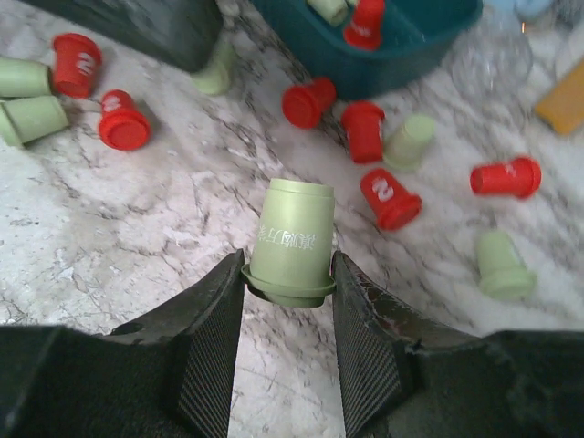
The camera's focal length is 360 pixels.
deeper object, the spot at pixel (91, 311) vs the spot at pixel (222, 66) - The spot at pixel (222, 66).
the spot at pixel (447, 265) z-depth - 27 cm.
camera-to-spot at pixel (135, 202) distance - 27 cm.
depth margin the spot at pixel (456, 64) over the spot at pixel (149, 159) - 8 cm.
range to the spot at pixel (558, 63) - 37 cm.
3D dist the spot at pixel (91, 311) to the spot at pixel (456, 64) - 39 cm.
